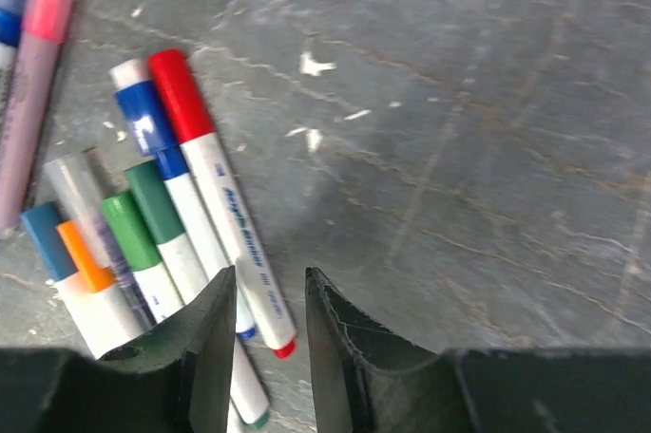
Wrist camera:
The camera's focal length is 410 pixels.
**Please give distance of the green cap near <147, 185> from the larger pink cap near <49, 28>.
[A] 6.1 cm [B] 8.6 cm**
A

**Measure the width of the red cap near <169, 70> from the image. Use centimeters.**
1.3 cm

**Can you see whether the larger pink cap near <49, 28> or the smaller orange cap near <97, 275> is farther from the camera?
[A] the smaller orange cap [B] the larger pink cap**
A

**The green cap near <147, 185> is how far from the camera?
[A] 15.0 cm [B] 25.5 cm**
A

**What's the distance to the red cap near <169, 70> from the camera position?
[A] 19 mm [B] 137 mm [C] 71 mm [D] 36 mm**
B

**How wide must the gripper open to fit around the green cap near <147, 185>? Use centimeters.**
1.2 cm

